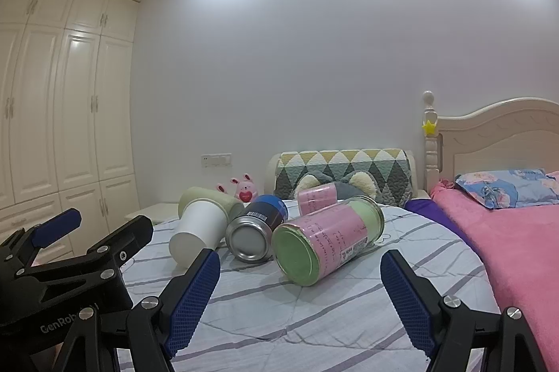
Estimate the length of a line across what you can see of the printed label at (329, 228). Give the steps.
Real size ≈ 6.0 cm
Edge pixels: (320, 210), (347, 261)
Size in pixels = √((347 − 320)² + (261 − 210)²) = 58 px
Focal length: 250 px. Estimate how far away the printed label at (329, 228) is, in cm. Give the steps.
Depth = focal length × real size ÷ size in pixels = 250 × 6.0 ÷ 58 = 25.9 cm
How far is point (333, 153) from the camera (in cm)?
124.2
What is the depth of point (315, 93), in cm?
128.8
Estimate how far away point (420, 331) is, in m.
0.066
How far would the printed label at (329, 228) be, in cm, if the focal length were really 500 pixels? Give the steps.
Depth = focal length × real size ÷ size in pixels = 500 × 6.0 ÷ 58 = 51.7 cm
